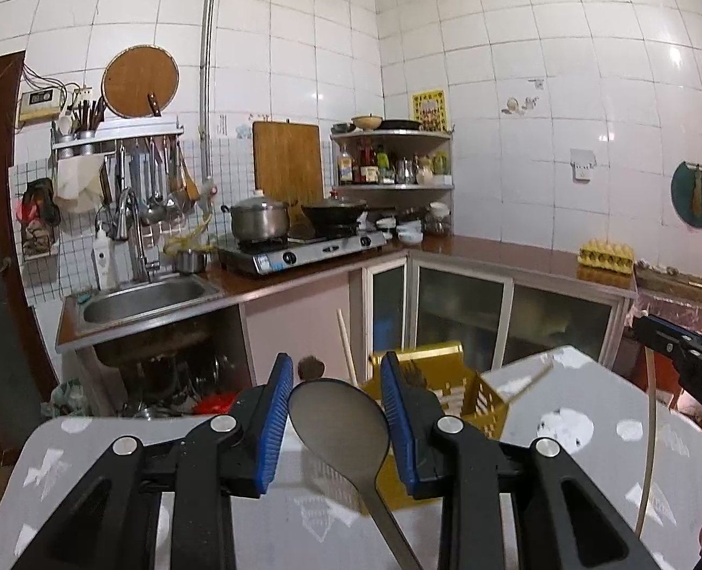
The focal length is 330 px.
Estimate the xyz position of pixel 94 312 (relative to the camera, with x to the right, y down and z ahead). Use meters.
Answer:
(-0.854, 0.097, 0.862)

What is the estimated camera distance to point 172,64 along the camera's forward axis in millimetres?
1101

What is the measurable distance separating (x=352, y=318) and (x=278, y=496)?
1.214m

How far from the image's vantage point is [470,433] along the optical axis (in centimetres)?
6.9

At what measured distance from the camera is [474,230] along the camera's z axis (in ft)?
6.384

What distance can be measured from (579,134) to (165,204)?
205.7 cm

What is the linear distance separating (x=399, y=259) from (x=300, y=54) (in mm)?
1338

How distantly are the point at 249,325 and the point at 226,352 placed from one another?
220 millimetres

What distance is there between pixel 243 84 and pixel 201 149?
42.7cm

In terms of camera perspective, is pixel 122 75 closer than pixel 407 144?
Yes

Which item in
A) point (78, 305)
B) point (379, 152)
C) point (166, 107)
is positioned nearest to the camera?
point (78, 305)

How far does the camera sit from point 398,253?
5.202ft

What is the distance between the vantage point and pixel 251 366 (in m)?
1.131

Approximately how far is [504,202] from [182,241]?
67.91 inches

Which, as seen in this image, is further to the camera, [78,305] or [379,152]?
[379,152]

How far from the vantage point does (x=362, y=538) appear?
0.270m

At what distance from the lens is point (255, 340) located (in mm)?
1138

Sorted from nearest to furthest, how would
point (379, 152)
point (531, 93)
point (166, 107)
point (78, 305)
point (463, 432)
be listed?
point (463, 432), point (78, 305), point (166, 107), point (531, 93), point (379, 152)

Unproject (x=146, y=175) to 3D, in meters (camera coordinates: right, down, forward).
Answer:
(-0.861, -0.466, 1.153)

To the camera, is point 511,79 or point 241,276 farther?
point 511,79

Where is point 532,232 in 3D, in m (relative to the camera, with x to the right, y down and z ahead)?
(1.040, -0.295, 1.676)

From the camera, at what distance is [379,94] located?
2.104m

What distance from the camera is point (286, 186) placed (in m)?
1.700
